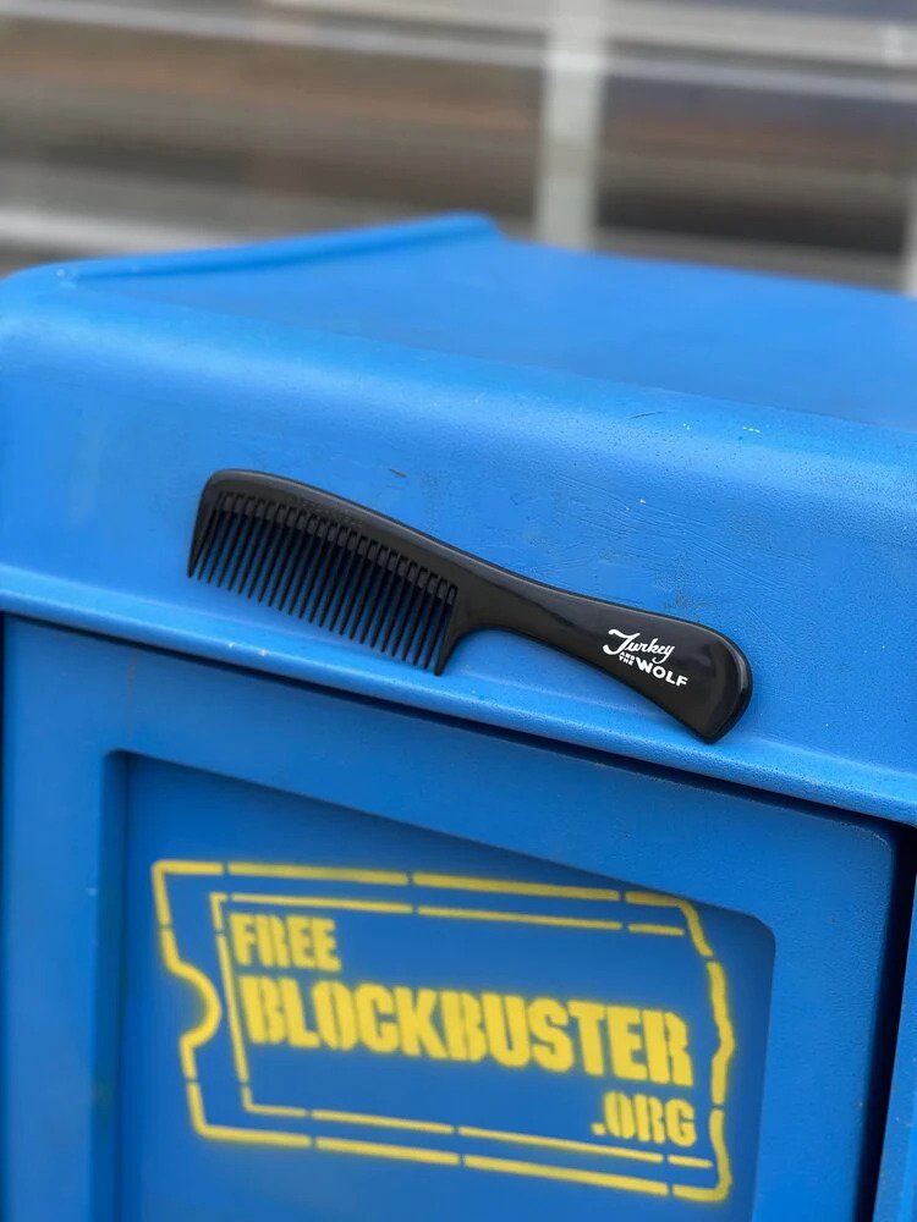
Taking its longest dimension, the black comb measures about 8.3 inches.
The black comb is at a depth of 33.9 inches.
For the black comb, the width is 1.8 inches.
